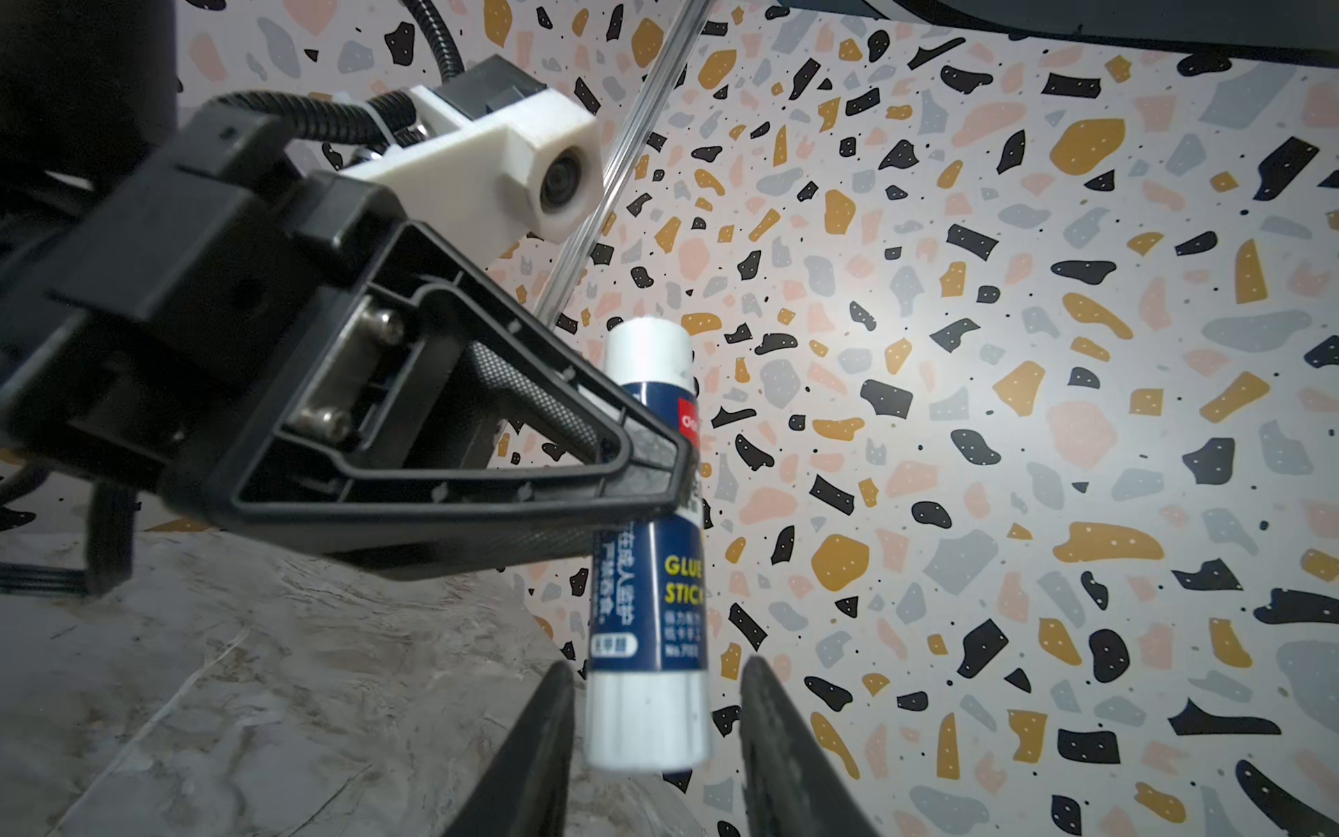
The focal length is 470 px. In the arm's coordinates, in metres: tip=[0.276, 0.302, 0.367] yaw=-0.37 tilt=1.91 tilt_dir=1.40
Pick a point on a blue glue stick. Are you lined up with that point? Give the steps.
Blue glue stick: pixel (655, 551)
Where the gripper would land if it went straight down: (653, 683)
Gap right in the image ≈ -0.011 m
Gap up in the image ≈ 0.003 m
Image right, in the arm's axes = (cos(yaw), sin(yaw)) = (cos(-0.37), sin(-0.37)) = (0.932, -0.362)
Image up, in the arm's axes = (-sin(yaw), cos(yaw)) = (0.362, 0.932)
Move = gap right · image right + gap up · image up = -0.011 · (0.932, -0.362) + 0.003 · (0.362, 0.932) = (-0.009, 0.007) m
Target = tip + move = (0.276, 0.302) + (-0.009, 0.007) = (0.267, 0.309) m
Length of the move = √((-0.009)² + 0.007²) = 0.011 m
Lined up (within 0.02 m)? 0.011 < 0.02, so yes
